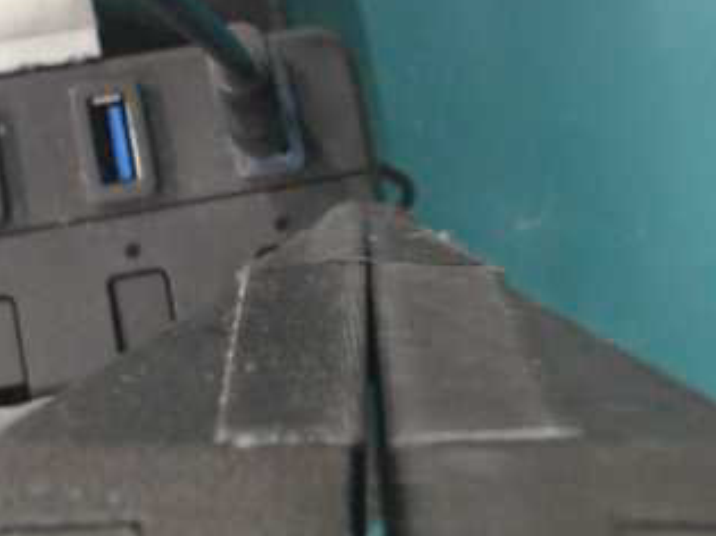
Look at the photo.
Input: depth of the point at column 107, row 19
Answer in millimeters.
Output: 233 mm
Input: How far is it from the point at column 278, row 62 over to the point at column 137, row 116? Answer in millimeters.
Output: 21 mm
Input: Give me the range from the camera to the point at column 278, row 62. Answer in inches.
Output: 8.1 in
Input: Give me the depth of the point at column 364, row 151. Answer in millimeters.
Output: 206 mm
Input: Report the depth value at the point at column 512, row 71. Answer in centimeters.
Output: 26.8 cm
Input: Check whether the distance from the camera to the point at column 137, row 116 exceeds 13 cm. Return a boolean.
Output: true
